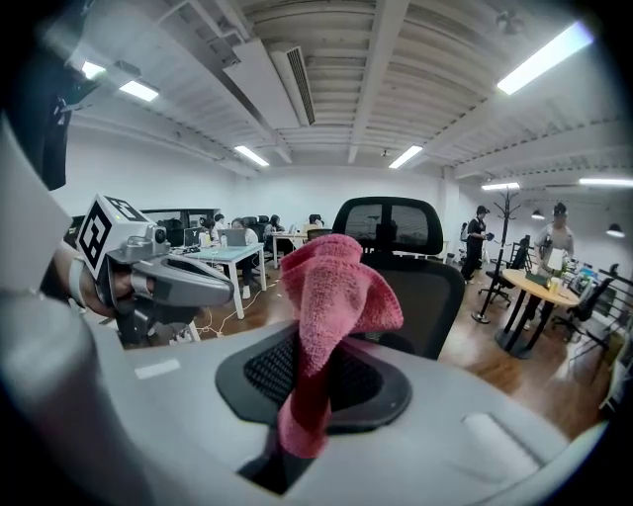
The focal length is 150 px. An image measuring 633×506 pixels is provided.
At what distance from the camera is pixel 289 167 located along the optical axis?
147.61 inches

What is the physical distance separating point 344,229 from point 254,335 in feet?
1.346

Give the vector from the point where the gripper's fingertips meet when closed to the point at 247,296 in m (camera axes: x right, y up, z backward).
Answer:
(-0.981, -0.626, -1.843)

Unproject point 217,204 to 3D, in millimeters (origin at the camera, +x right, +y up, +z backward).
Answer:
(-2649, 1192, -3422)

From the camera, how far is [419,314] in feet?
1.146

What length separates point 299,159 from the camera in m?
3.673

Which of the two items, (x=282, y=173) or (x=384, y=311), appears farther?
(x=282, y=173)

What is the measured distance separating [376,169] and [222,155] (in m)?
3.740

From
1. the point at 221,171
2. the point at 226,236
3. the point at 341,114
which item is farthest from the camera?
the point at 221,171

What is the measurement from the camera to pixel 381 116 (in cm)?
187.2

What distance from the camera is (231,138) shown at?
257.8 cm

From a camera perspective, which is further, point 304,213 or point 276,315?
point 304,213

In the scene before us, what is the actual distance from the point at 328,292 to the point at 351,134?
134.62 inches

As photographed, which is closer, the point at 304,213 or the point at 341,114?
the point at 341,114

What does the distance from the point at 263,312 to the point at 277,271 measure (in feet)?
4.499

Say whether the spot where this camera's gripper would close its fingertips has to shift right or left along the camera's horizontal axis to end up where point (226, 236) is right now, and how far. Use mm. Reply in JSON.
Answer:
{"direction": "left", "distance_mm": 983}

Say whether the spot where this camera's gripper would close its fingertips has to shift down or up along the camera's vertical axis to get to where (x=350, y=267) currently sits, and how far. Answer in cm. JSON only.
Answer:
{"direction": "up", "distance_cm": 4.2}

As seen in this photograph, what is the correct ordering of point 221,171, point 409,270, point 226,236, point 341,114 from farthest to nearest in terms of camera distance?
point 221,171 → point 341,114 → point 226,236 → point 409,270

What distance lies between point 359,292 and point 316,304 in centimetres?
2.6

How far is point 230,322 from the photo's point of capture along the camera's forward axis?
142.0 cm

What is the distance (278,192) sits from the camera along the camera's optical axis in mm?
3903

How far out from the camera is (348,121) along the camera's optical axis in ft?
7.032

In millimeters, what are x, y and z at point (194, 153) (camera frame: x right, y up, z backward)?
(-2301, 1789, -2027)

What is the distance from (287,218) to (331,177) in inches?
64.29

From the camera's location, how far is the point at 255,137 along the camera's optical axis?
2.663 meters

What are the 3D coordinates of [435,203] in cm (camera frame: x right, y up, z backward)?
(335.0, 130.9, -348.7)

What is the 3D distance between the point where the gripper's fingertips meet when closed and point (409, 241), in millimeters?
397
